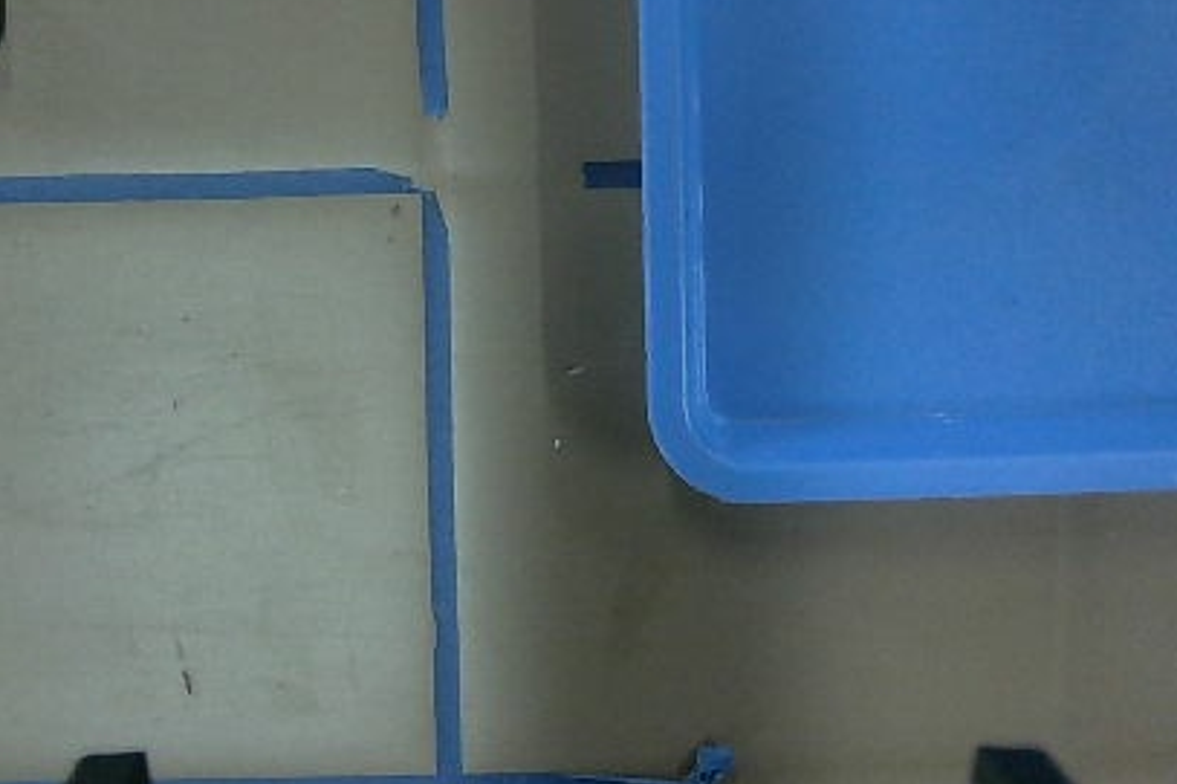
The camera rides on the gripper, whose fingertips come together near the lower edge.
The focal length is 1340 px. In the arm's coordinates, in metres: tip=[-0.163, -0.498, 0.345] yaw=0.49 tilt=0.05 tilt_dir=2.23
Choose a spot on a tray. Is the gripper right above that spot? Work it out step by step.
Tray: pixel (1013, 10)
Going straight down, the gripper lands at: (512, 373)
Error right in the picture ≈ 0.186 m
Error up in the picture ≈ 0.133 m
Picture right, in the arm's axes = (cos(yaw), sin(yaw)) = (cos(0.49), sin(0.49)) = (0.882, 0.471)
Picture up, in the arm's axes = (-sin(yaw), cos(yaw)) = (-0.471, 0.882)
Move = error right * picture right + error up * picture up = 0.186 * (0.882, 0.471) + 0.133 * (-0.471, 0.882) = (0.101, 0.205) m
New position = tip + move = (-0.163, -0.498) + (0.101, 0.205) = (-0.062, -0.293) m
Distance to move = sqrt(0.101^2 + 0.205^2) = 0.229 m
Lined up (within 0.02 m)? 0.229 >= 0.02, so no
